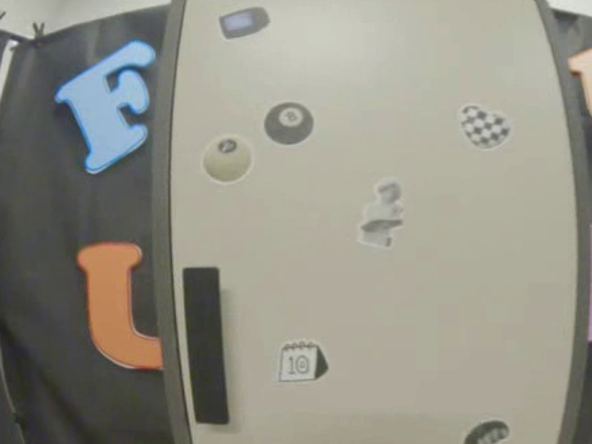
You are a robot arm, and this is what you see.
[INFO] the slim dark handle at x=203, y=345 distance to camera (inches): 14.4
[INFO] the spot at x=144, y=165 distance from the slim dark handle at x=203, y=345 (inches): 29.7
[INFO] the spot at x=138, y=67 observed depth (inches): 40.0
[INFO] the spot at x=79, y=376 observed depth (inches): 37.7
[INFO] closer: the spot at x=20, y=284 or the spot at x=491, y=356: spot at x=491, y=356
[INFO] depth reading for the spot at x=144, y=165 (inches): 39.6
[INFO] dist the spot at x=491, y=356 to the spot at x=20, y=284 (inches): 43.9
